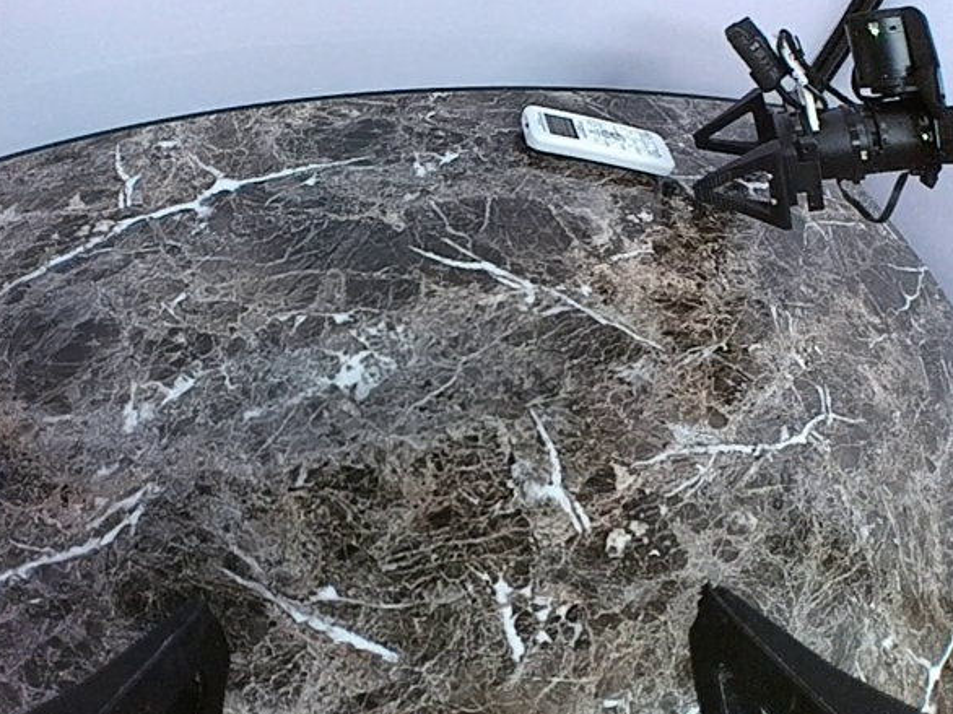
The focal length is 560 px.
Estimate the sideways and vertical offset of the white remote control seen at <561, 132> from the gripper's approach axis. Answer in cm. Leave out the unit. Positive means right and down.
[8.4, -6.6]
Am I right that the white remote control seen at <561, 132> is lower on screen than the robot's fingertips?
no
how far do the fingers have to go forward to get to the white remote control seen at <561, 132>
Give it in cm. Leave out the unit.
37.9
